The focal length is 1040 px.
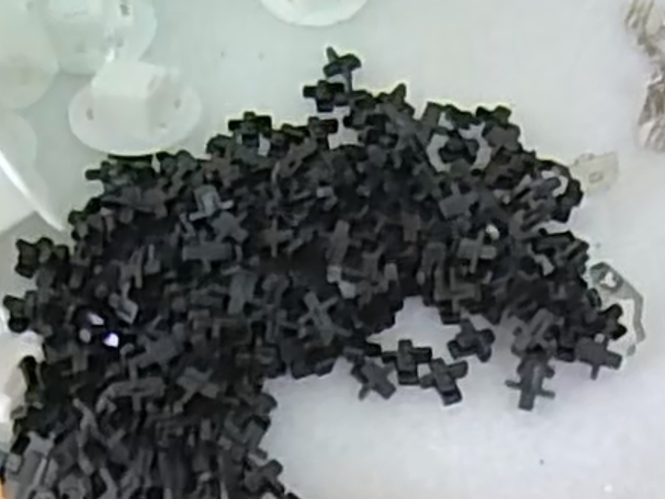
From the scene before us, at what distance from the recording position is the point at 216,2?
29.6 cm

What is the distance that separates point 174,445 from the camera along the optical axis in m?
0.209

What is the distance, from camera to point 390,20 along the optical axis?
0.293 m

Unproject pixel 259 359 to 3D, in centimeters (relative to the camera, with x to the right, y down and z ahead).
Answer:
(-1.6, 2.3, 22.3)

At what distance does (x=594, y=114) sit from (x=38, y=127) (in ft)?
0.476

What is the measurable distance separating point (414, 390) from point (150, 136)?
0.091 metres

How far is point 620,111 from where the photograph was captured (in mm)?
277

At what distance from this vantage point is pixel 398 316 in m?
0.239

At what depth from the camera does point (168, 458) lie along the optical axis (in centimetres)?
20.7

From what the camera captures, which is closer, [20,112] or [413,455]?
[413,455]

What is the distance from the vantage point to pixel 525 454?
22.2 centimetres

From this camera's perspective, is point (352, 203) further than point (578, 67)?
No

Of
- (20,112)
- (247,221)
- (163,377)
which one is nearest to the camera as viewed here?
(163,377)

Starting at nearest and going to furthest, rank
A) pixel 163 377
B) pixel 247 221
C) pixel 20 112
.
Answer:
pixel 163 377, pixel 247 221, pixel 20 112

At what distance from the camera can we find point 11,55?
25.6 centimetres

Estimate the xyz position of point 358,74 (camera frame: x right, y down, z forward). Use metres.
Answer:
(0.007, -0.047, 0.281)

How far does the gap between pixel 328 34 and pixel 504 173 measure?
0.066 metres

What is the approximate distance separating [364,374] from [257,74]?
0.093 meters

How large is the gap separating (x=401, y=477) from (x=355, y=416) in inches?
0.65

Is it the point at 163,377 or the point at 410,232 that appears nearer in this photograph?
the point at 163,377

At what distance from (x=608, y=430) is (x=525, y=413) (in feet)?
0.061

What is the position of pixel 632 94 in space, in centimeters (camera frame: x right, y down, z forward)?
(8.1, -4.2, 27.9)

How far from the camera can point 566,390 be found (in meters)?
0.229
